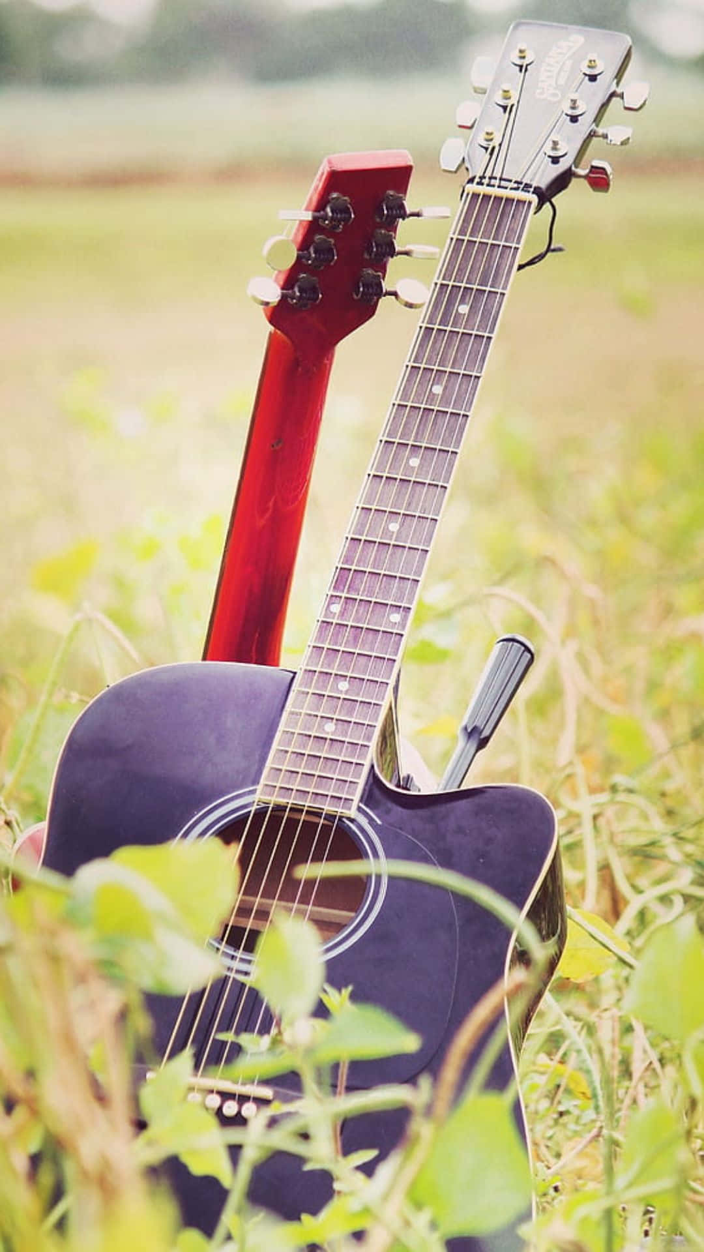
### Test: the fretboard width greater than 0.09 m? Answer yes or no.
No.

### will need to grip the red wooden guitar neck at [297, 400], how wide is it
0.04 m.

### how far away is the fret wire at [327, 718] from the camera in this shot
1.22 m.

### Estimate, in the real 3D scene, the distance from the red wooden guitar neck at [297, 400] to the fret wire at [327, 718].
0.27 m.

### How far off is the guitar bridge at [225, 1095] from the fretboard at [394, 518]?
0.40 m.

